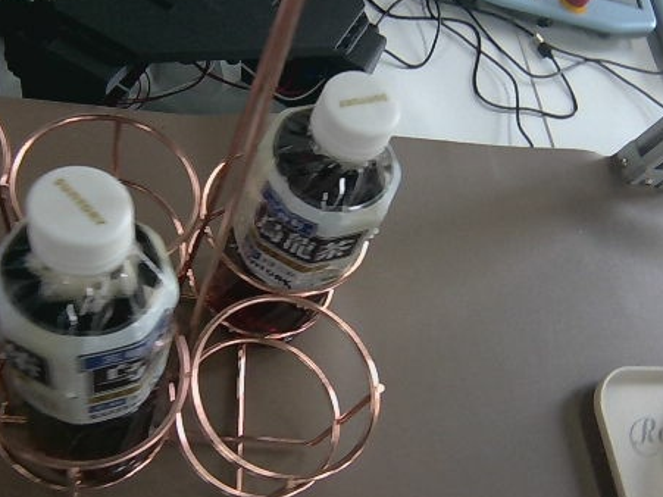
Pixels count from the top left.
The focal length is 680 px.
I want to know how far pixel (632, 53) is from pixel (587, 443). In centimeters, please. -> Just about 66.3cm.
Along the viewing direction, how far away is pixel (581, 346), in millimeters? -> Roughly 537mm from the viewpoint.
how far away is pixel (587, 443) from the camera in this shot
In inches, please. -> Maybe 19.4in.
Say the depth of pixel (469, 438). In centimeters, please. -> It's about 45.9cm away.
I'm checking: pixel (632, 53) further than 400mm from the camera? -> yes
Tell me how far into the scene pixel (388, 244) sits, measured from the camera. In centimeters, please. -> It's about 51.5cm away.
